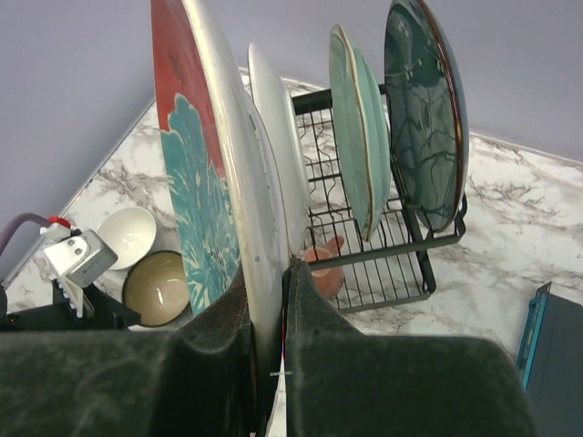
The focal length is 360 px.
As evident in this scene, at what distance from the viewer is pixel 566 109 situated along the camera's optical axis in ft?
1.823

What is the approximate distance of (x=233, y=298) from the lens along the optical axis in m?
0.100

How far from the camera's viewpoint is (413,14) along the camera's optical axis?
0.280 meters

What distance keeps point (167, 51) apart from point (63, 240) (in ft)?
0.766

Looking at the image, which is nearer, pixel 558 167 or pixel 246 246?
pixel 246 246

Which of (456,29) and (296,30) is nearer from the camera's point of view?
(456,29)

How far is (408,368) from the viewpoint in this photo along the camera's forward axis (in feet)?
0.104

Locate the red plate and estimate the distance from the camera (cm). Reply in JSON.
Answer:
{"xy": [187, 119], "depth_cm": 21.7}

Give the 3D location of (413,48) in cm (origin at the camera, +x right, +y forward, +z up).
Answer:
(10.3, 30.6, 14.9)

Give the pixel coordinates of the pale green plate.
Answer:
[355,137]

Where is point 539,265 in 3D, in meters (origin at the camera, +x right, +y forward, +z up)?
(0.379, 0.546, -0.069)

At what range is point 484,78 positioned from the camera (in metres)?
0.579

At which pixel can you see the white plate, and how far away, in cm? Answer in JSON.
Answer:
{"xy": [278, 137], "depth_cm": 26.5}

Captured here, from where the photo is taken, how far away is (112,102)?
2.602 ft

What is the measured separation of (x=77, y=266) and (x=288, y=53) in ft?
1.982

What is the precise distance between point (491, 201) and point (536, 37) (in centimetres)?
24.9

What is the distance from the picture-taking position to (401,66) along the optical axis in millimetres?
351

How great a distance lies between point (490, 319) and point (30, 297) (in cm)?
79.7

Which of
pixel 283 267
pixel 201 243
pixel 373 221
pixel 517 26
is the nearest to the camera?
pixel 283 267

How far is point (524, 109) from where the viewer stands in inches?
23.31
